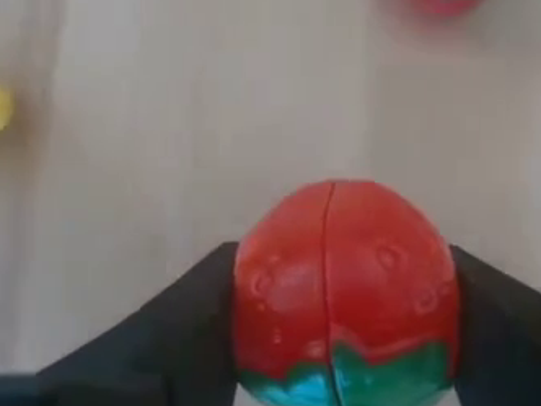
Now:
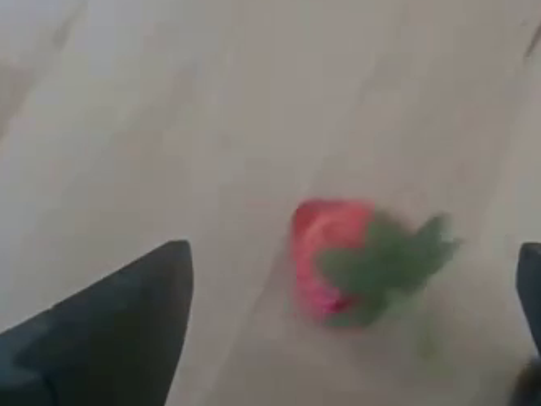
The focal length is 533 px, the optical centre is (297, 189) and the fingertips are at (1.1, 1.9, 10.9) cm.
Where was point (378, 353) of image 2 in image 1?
[489, 30]
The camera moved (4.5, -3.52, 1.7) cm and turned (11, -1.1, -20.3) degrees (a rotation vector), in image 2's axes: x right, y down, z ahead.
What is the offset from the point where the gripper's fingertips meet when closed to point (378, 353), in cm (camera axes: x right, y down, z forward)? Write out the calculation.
Match in image 1: (489, 30)
Lens distortion: small
Corrected for the turn = (489, 30) rotated by (-11, 1.1, 20.3) degrees = (520, 210)
Shift in y = 210 - 353 = -143 px
Pixels from centre = 210 - 189 = 21 px
Depth = (focal length * move down - pixels from centre * move ahead) / shift = (533 * (-3.52) - 21 * 1.7) / (-143) = (-1876.16 - 35.7) / (-143) = -1911.86 / (-143) = 13.4 cm
Right of the camera = (x - centre x) * depth / focal length = (378 - 297) * 13.4 / 533 = 2.0 cm
Down from the camera = (y - centre y) * depth / focal length = (353 - 189) * 13.4 / 533 = 4.1 cm
Offset = (right, down, depth) - fingertips = (2.0, 4.1, 13.4) - (1.1, 1.9, 10.9) = (0.9, 2.2, 2.5) cm
Would the fingertips close on that exact spot? no
